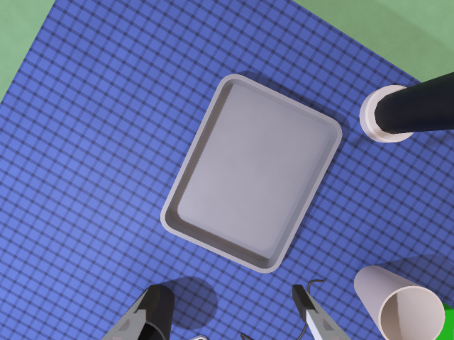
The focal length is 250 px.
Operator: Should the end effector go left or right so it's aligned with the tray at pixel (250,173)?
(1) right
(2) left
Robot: (1)
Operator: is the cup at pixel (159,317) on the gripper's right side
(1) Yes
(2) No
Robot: (2)
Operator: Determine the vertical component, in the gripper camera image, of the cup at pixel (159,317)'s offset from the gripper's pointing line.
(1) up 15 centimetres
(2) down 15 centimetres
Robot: (2)
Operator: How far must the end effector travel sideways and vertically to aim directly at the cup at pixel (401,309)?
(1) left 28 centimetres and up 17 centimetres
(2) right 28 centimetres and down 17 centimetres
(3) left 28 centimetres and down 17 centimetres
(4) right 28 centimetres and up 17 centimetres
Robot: (2)
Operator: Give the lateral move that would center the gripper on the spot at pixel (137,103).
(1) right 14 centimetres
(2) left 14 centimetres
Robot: (2)
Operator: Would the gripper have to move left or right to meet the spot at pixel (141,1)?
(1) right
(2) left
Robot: (2)
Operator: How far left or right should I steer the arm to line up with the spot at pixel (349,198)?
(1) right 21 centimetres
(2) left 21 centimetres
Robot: (1)
